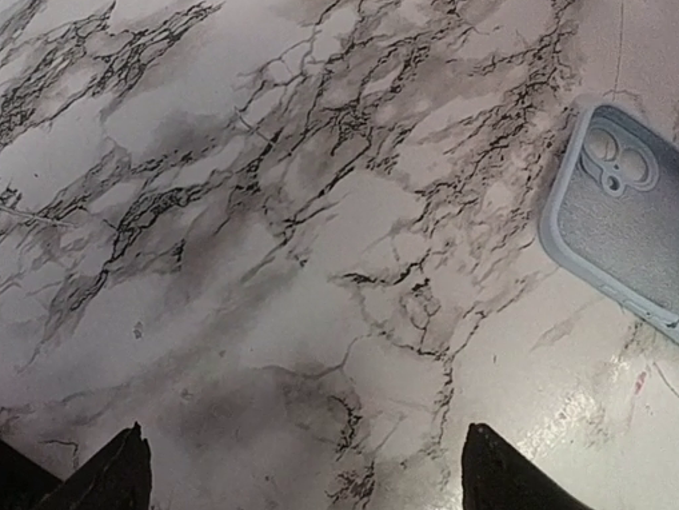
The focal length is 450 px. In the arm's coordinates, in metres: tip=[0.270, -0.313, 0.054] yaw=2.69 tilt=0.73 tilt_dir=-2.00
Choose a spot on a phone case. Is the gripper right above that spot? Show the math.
Phone case: pixel (631, 211)
Where the gripper would land: (308, 426)
Error right in the picture ≈ 0.135 m
Error up in the picture ≈ 0.071 m
Picture right, in the arm's axes = (cos(yaw), sin(yaw)) = (cos(2.69), sin(2.69)) = (-0.900, 0.436)
Picture up, in the arm's axes = (-sin(yaw), cos(yaw)) = (-0.436, -0.900)
Move = error right * picture right + error up * picture up = 0.135 * (-0.900, 0.436) + 0.071 * (-0.436, -0.900) = (-0.152, -0.005) m
Goal = tip + move = (0.270, -0.313) + (-0.152, -0.005) = (0.118, -0.318) m
Distance to move = sqrt((-0.152)^2 + (-0.005)^2) = 0.152 m
Lined up (within 0.02 m)? 0.152 >= 0.02, so no
